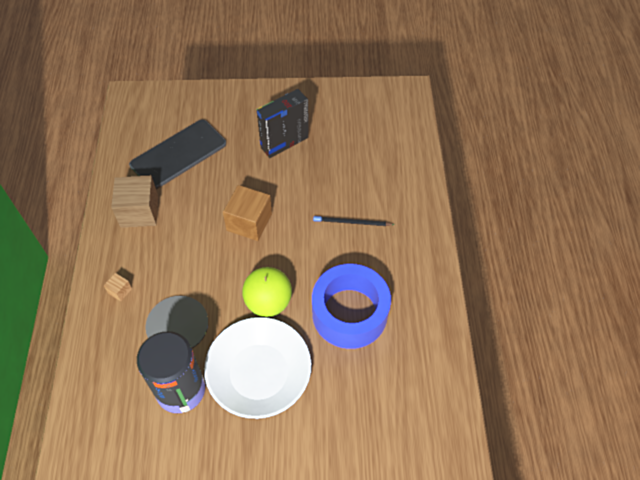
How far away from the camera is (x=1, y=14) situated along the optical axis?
2.230 metres

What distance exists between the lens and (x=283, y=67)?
2.107 meters

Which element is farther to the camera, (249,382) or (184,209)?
(184,209)

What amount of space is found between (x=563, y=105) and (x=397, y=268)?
127.0cm

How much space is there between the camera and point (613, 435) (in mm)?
1507

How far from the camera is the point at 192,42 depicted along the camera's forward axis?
2.164 m

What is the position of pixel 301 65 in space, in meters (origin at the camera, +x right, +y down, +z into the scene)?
(-0.058, -0.544, 2.112)

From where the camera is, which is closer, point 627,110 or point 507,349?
point 507,349

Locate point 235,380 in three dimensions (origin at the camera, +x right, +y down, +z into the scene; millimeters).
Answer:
(-114, 190, 913)

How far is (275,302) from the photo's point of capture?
924mm

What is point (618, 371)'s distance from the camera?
5.204 ft

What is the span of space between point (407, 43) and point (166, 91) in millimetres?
1173

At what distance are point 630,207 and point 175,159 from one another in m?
1.300

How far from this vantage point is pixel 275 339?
3.080 feet

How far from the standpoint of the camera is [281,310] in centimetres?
94.2

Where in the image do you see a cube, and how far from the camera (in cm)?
[247, 212], 99.8 cm

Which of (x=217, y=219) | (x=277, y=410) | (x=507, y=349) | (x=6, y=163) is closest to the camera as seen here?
(x=277, y=410)

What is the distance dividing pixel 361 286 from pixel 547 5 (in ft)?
5.576
